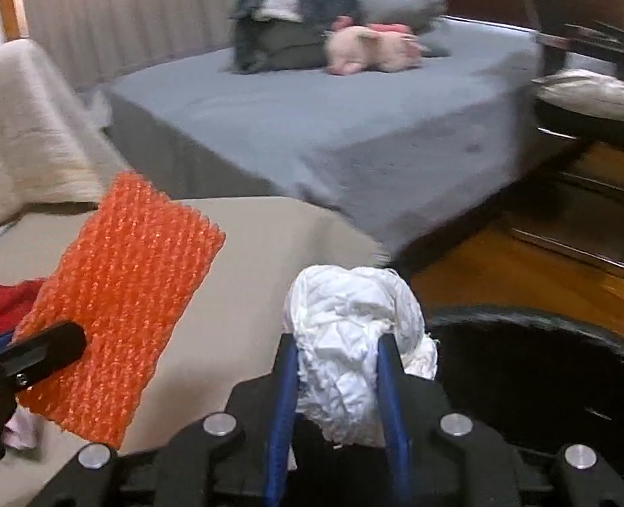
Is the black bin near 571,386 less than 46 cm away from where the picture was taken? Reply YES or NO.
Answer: YES
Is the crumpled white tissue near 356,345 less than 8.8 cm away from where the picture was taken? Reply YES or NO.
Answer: NO
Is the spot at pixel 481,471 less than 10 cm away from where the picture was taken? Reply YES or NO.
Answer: YES
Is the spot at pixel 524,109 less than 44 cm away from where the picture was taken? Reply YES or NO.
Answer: NO
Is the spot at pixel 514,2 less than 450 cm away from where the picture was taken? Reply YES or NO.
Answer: YES
